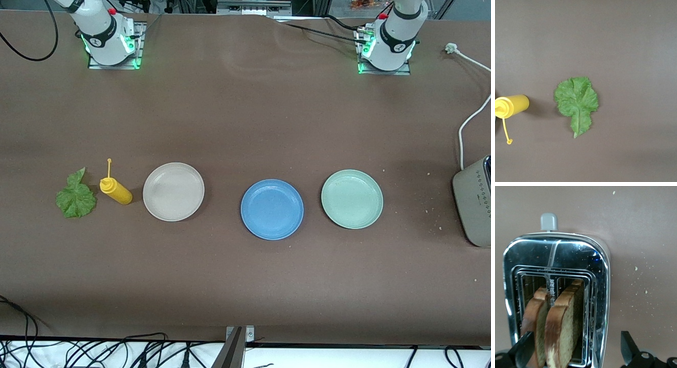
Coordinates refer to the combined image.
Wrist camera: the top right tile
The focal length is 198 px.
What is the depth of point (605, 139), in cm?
57.3
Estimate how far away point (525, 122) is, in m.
0.573
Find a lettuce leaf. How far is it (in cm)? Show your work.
Position in the image: (576, 103)
Endpoints: (565, 80), (590, 124)
Apparent size = √((590 - 565)² + (124 - 80)²) = 51 px
True size ≈ 14.0 cm
Distance = focal length × true size / apparent size = 198 × 14.0 / 51 = 54.4 cm
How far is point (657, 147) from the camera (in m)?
0.572
